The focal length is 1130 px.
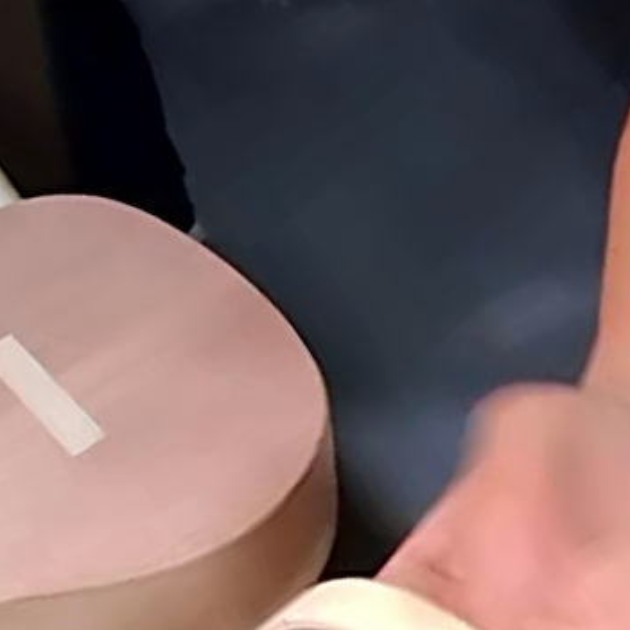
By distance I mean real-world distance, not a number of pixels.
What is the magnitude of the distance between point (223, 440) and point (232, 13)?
1.447 metres

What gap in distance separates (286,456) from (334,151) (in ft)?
5.042

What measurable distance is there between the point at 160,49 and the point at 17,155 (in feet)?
1.489

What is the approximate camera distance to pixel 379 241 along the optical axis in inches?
77.98

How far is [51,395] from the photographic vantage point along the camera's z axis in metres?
0.423

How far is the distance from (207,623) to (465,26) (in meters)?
1.780

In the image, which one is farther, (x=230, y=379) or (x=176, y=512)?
(x=230, y=379)

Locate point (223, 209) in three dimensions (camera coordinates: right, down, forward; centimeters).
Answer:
(-13.8, -15.7, 172.0)

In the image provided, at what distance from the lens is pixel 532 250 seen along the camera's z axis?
2.182 m

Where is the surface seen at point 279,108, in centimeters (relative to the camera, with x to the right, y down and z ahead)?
(-5.8, -31.7, 181.1)

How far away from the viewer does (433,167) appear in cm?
203.8

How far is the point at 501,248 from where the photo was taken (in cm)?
214.4

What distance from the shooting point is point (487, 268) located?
2125 millimetres

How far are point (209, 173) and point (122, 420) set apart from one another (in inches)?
51.88

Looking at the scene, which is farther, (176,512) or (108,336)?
(108,336)

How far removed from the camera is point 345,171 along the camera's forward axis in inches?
75.55

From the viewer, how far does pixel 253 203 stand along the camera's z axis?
1795 mm

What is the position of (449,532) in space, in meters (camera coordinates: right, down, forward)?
(0.029, 0.047, 0.245)

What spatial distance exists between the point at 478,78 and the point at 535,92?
0.137 meters

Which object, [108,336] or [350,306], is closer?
[108,336]

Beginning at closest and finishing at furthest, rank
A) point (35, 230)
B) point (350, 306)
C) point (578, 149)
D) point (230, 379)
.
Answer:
1. point (230, 379)
2. point (35, 230)
3. point (350, 306)
4. point (578, 149)

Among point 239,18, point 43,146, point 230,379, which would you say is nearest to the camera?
point 230,379

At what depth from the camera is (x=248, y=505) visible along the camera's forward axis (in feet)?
1.262
